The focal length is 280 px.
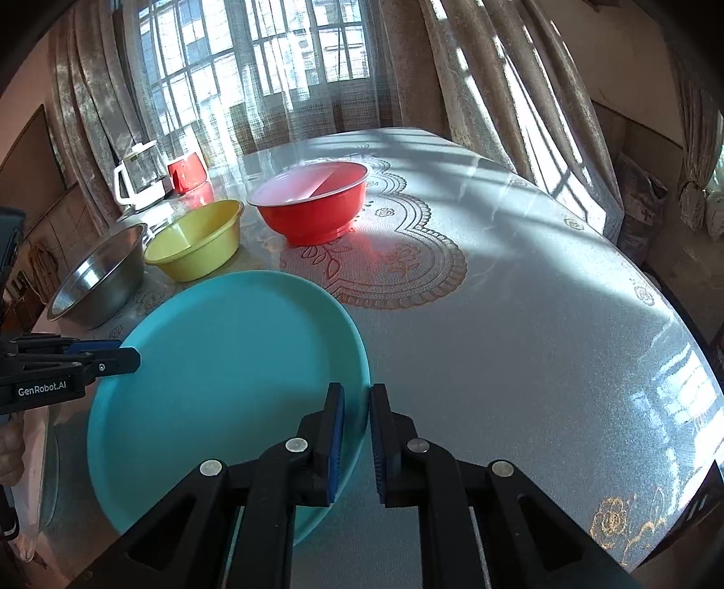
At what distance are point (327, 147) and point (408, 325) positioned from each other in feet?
1.841

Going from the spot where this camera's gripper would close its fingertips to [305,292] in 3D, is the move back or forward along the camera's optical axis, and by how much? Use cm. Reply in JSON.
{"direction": "forward", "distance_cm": 4.7}

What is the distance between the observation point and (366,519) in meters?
0.096

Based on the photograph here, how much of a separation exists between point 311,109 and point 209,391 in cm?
107.5

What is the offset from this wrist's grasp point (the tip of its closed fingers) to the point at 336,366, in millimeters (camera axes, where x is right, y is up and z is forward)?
(-11, 11, 12)

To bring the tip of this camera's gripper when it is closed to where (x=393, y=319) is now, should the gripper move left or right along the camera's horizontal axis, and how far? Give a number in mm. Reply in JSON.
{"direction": "right", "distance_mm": 22}

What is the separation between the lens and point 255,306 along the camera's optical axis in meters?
0.183

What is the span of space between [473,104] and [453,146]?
0.355m

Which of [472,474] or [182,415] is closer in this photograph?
[472,474]

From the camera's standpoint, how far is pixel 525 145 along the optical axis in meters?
0.643

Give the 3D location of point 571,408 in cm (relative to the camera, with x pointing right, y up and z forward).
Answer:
(11.7, -5.0, 11.2)

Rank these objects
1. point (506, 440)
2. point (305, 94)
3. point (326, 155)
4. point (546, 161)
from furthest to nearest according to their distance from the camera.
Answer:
point (305, 94), point (546, 161), point (326, 155), point (506, 440)

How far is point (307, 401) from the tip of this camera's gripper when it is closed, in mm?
26

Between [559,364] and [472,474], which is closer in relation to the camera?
[472,474]

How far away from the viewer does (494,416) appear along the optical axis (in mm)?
120

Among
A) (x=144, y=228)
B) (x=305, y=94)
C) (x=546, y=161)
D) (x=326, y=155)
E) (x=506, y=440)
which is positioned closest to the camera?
(x=506, y=440)

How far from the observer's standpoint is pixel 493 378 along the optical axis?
13.5 cm

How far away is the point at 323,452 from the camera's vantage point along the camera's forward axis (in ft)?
0.241

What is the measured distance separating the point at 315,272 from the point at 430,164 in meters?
0.311

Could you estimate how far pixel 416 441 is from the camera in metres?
0.078

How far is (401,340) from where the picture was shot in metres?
0.161

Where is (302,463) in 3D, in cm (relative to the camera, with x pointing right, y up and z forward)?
(-1.5, -4.2, 7.1)

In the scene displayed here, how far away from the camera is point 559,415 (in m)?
0.111

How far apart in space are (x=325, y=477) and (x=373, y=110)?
114.3cm

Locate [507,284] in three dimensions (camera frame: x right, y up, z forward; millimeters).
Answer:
(111, 24, 182)

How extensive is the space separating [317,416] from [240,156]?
120.2 cm

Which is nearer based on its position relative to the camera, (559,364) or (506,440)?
(506,440)
